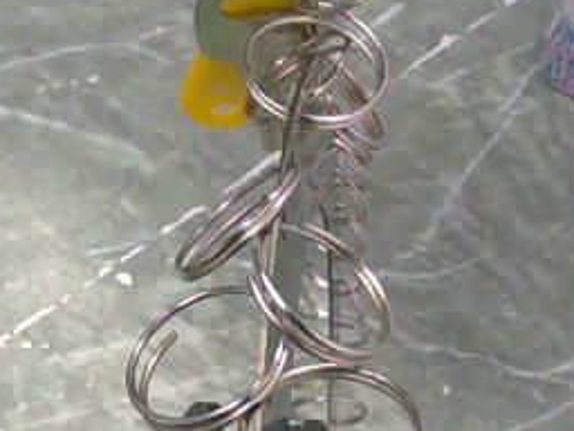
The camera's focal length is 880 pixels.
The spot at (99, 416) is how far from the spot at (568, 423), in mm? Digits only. 250
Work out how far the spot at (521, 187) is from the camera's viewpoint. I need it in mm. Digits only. 552
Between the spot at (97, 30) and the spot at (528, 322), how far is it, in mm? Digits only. 303
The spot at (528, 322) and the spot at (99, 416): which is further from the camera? spot at (528, 322)
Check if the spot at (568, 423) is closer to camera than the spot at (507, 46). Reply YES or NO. YES
